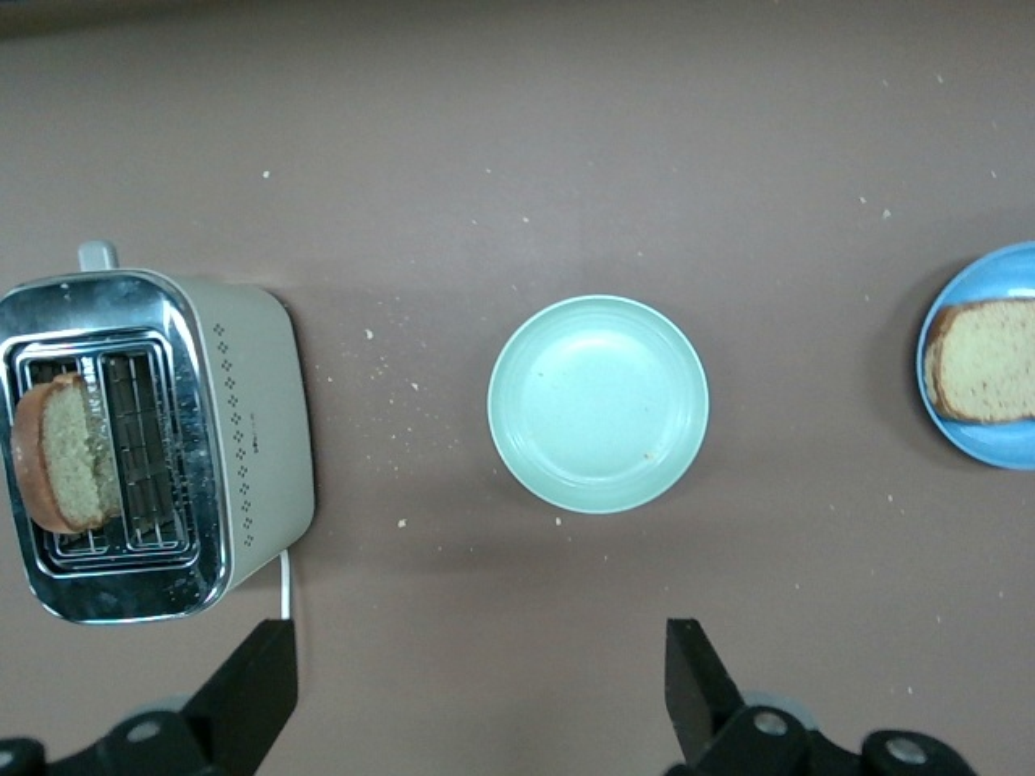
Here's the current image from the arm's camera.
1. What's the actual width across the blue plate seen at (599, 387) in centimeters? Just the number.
19.8
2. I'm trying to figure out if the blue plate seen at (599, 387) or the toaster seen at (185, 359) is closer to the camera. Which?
toaster
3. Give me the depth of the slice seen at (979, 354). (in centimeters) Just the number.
53.1
